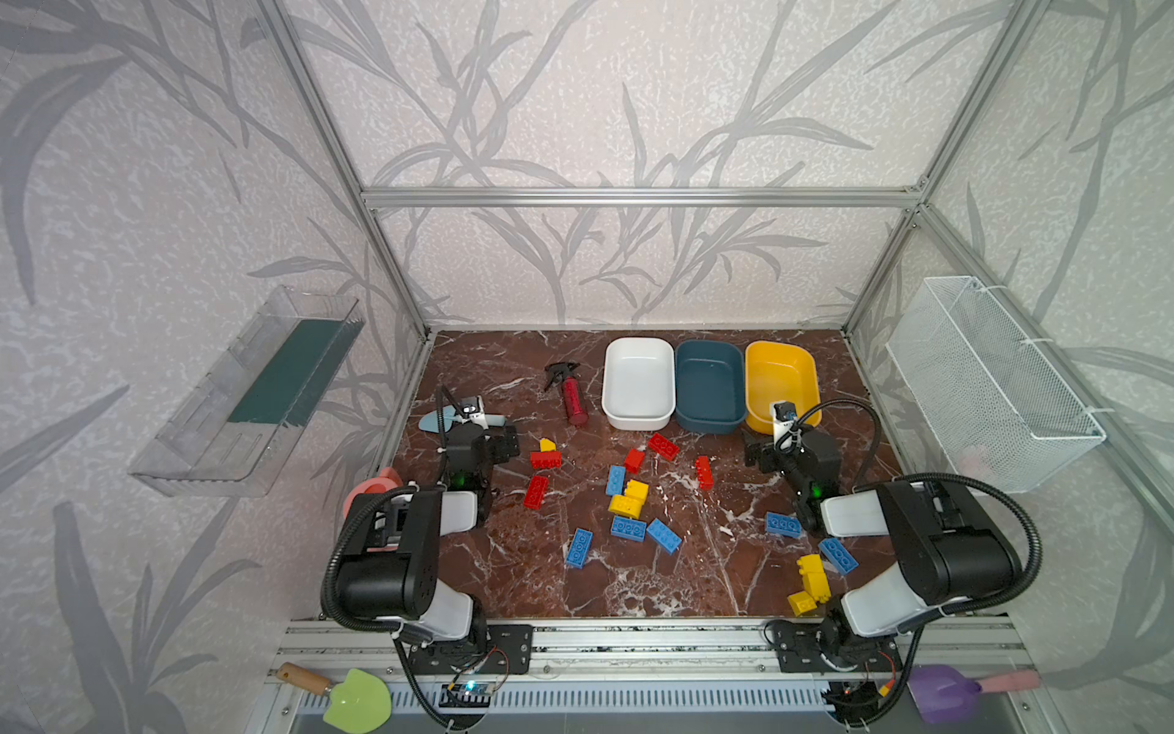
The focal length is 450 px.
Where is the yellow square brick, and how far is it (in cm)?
(634, 488), 90.7 cm
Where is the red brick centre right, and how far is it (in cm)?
(704, 468), 93.7 cm
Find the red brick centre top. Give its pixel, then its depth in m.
(657, 443), 0.984 m
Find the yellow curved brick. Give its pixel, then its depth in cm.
(630, 507), 89.5 cm
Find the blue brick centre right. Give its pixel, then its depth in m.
(669, 540), 0.856 m
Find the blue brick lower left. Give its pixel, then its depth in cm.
(578, 555), 83.2 cm
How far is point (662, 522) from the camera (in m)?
0.878
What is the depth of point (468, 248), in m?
1.080
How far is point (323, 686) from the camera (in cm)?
70.1
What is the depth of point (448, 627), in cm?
58.9
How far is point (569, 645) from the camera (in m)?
0.766
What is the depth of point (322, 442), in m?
0.872
